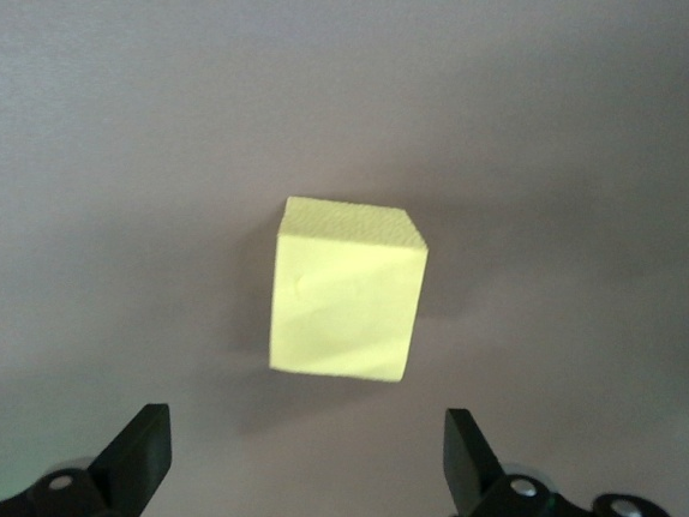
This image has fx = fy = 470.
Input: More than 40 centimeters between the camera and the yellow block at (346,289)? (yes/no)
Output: No.
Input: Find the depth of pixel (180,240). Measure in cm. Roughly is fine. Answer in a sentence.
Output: It's roughly 23 centimeters from the lens.
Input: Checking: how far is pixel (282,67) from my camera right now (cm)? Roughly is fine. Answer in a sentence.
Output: It's roughly 21 centimeters from the lens.
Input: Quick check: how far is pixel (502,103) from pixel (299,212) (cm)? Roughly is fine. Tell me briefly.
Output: Estimated: 11 centimeters.
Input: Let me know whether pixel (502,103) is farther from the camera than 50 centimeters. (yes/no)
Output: No.
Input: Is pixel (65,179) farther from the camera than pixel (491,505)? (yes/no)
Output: Yes.
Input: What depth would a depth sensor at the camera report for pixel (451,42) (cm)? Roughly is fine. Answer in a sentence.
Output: I'd estimate 20 centimeters.
